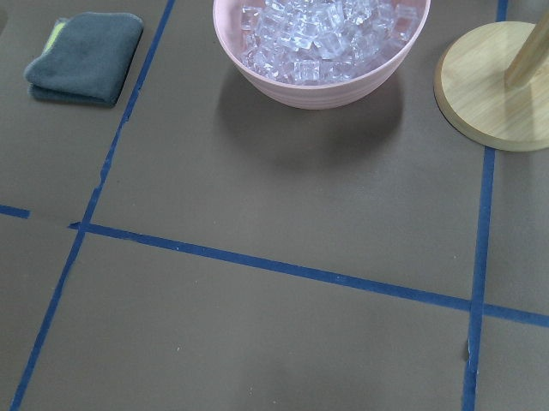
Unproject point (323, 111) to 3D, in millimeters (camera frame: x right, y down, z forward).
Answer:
(53, -102, 435)

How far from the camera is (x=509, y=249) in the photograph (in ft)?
1.191

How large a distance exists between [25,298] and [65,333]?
0.063m

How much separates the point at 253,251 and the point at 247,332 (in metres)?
0.078

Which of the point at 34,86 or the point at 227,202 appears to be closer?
the point at 227,202

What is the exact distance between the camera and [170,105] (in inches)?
18.38

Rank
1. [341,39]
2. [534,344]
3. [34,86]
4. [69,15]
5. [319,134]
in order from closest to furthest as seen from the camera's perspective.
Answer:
[534,344] → [341,39] → [319,134] → [34,86] → [69,15]

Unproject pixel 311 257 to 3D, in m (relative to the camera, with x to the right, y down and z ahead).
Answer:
(0.035, 0.052, 0.387)

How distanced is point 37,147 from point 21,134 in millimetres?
34

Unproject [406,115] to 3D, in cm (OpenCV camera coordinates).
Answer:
(13.8, -9.5, 42.0)

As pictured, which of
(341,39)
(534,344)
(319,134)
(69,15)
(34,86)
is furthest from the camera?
(69,15)

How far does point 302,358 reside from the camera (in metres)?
0.359

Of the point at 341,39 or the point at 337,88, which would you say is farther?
the point at 341,39

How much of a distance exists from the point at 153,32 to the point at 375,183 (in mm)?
342

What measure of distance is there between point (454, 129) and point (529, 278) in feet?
0.523

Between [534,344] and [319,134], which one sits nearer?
[534,344]

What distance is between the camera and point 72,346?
1.286 feet

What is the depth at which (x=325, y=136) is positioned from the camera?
42.5 centimetres

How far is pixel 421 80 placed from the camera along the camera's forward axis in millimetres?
431

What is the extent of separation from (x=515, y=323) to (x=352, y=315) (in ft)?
0.457

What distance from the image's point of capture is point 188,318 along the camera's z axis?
0.384 metres

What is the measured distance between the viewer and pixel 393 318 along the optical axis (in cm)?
35.8

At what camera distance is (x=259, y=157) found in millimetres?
429
